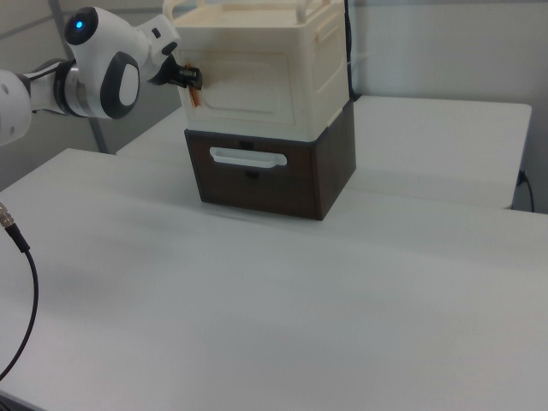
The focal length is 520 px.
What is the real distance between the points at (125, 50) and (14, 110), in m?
0.266
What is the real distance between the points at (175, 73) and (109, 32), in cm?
21.1
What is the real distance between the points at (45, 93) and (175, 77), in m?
0.276
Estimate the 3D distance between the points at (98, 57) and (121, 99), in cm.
7.6
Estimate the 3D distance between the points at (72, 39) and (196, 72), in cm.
27.9
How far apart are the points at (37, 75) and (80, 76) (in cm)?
7.6
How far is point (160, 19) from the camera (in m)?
0.979
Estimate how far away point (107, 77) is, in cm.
87.6
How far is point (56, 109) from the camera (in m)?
0.929
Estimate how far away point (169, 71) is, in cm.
103.9
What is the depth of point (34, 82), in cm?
87.4
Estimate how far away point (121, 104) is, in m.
0.898
